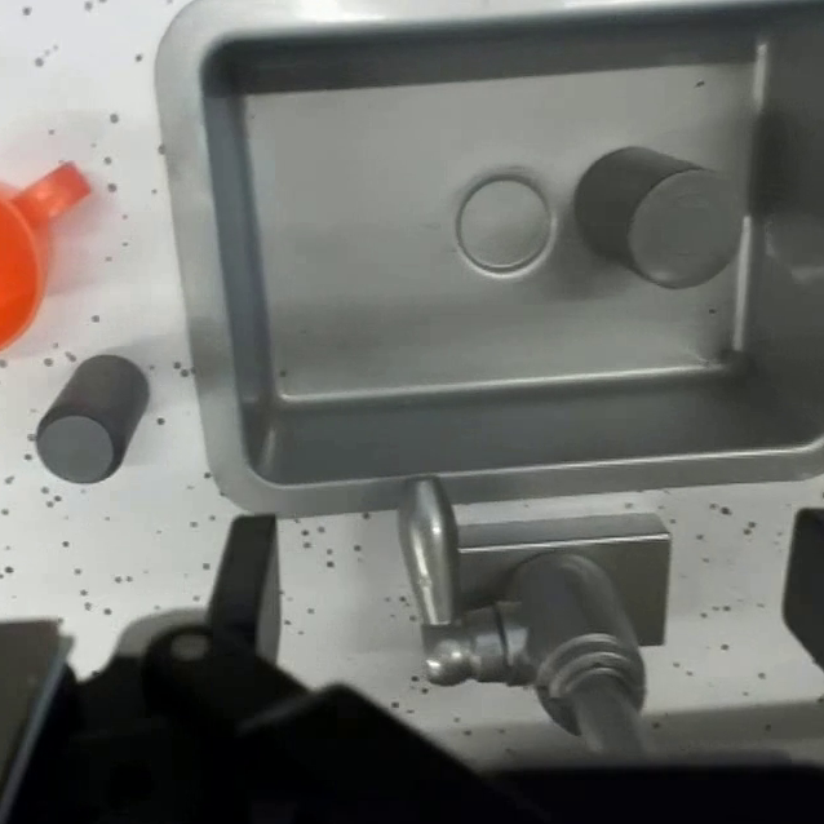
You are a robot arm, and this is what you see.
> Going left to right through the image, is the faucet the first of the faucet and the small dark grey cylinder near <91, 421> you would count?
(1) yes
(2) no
2
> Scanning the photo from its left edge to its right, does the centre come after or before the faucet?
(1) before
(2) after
1
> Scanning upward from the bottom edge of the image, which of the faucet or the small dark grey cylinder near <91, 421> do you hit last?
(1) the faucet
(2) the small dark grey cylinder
2
